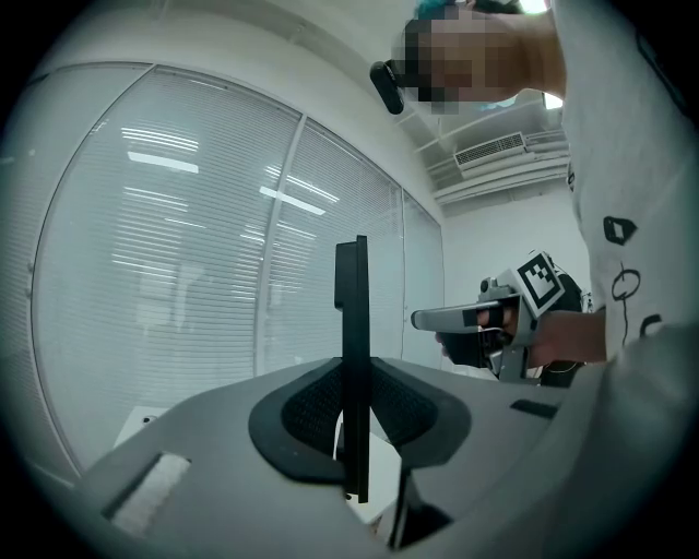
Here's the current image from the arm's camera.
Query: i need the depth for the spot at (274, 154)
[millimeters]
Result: The camera is 683mm from the spot at (274, 154).
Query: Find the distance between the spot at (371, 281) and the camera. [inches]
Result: Depth: 42.4in.
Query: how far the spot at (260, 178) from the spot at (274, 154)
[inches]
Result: Best guess: 7.0in.
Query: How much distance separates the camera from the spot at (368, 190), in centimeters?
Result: Looks like 114.7cm.
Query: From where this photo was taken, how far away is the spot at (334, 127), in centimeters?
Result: It's roughly 95.1cm from the lens.
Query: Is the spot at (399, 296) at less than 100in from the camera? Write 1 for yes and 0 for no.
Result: 1
